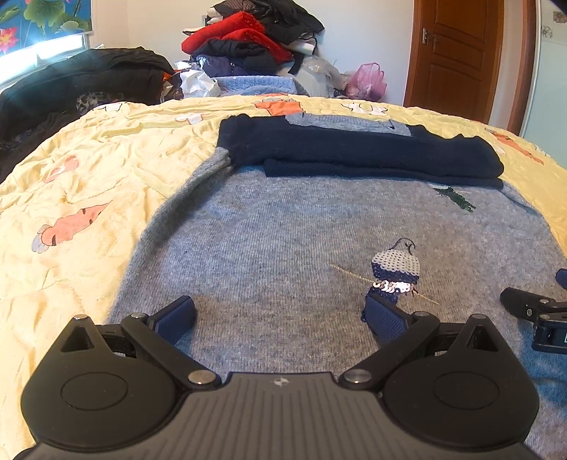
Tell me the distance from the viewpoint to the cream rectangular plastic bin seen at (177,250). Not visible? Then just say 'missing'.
missing
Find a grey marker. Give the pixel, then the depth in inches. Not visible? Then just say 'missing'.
missing
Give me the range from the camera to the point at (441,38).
approx. 56.1 inches
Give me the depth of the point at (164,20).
approx. 66.7 inches
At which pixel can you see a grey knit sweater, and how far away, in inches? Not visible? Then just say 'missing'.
(283,241), 7.1 inches
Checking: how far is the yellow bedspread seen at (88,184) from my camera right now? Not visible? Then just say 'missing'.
approx. 9.9 inches
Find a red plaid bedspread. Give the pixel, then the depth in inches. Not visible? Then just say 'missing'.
missing
